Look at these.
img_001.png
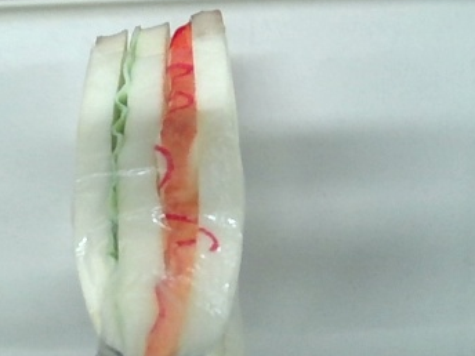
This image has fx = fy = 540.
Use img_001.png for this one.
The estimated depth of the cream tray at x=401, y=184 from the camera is 30.1 cm.
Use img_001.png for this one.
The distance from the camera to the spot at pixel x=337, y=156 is 29.2 cm.
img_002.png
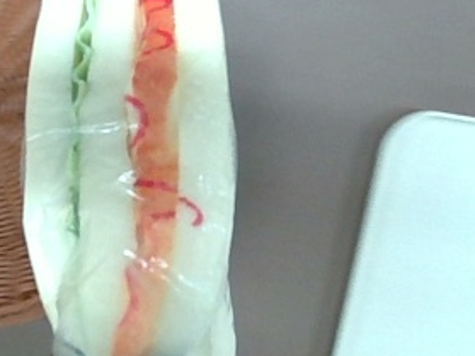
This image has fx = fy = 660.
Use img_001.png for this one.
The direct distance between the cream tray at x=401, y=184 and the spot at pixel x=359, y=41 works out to 8.1 cm.
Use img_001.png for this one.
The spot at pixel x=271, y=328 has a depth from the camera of 31.1 cm.
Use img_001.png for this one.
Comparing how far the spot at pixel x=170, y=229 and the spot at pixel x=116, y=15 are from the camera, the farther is the spot at pixel x=116, y=15.
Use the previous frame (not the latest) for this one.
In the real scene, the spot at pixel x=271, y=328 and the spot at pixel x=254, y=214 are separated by 7.0 cm, point to point.
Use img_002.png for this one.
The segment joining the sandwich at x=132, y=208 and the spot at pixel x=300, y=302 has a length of 39.0 cm.
